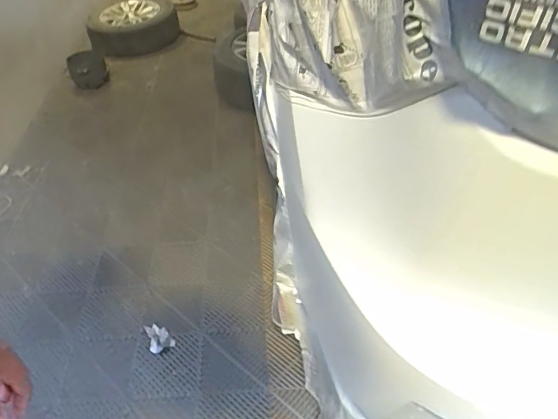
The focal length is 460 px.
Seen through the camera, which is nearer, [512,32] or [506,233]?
[512,32]

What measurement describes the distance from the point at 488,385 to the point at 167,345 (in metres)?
1.00

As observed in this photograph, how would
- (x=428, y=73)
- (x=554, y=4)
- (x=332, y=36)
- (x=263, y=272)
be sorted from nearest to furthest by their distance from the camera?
(x=554, y=4) → (x=428, y=73) → (x=332, y=36) → (x=263, y=272)

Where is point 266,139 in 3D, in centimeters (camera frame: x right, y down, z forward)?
(-2.6, -13.5, 88.3)

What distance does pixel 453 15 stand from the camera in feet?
1.12

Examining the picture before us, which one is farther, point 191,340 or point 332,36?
point 191,340

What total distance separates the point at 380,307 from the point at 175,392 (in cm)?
79.8

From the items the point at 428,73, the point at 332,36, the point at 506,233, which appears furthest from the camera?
the point at 332,36

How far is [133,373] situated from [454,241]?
108.0cm

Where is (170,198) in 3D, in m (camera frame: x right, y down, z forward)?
(-0.476, -0.050, 1.973)

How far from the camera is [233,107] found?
2.27 metres

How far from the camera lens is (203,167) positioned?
2.05 meters

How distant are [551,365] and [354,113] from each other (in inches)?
13.65

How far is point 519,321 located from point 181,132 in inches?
83.63

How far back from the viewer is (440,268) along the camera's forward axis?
59.8 centimetres

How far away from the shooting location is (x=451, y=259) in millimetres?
573

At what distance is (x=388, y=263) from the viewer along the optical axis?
0.69m

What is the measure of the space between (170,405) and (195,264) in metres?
0.50

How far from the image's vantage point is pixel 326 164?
71.6cm

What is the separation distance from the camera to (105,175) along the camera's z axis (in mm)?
2187

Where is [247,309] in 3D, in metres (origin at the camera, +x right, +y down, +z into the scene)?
(-0.102, 0.318, 1.461)

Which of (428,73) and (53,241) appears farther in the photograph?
(53,241)

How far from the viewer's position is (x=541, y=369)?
1.666ft
